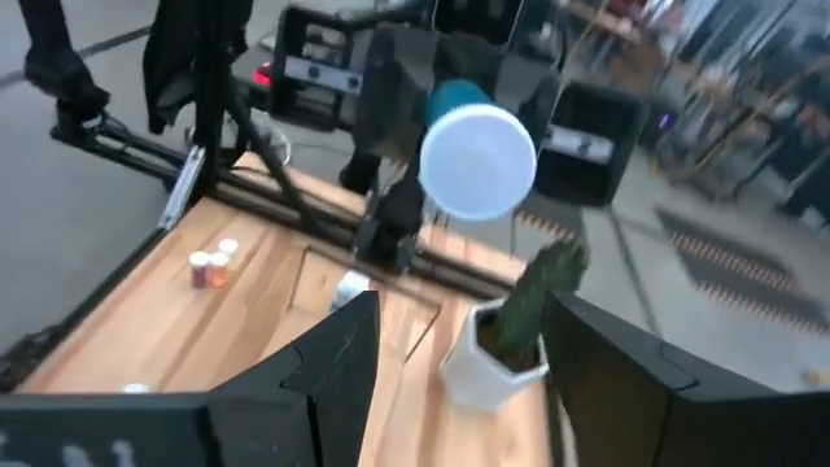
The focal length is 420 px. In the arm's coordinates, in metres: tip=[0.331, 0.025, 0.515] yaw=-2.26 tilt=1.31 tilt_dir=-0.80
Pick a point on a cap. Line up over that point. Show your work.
Cap: at (479, 161)
Where the gripper would land: below the image
Gap right in the image: about -0.009 m
Gap up in the image: about 0.014 m
Image right, in the arm's axes = (cos(yaw), sin(yaw)) = (cos(-2.26), sin(-2.26)) = (-0.636, -0.772)
Image up, in the arm's axes = (-sin(yaw), cos(yaw)) = (0.772, -0.636)
Move = gap right * image right + gap up * image up = -0.009 * (-0.636, -0.772) + 0.014 * (0.772, -0.636) = (0.017, -0.002) m
New position = tip + move = (0.331, 0.025) + (0.017, -0.002) = (0.348, 0.023) m
Distance to move = sqrt(0.017^2 + (-0.002)^2) = 0.017 m
Lined up before the move (within 0.02 m)? 0.017 < 0.02, so yes
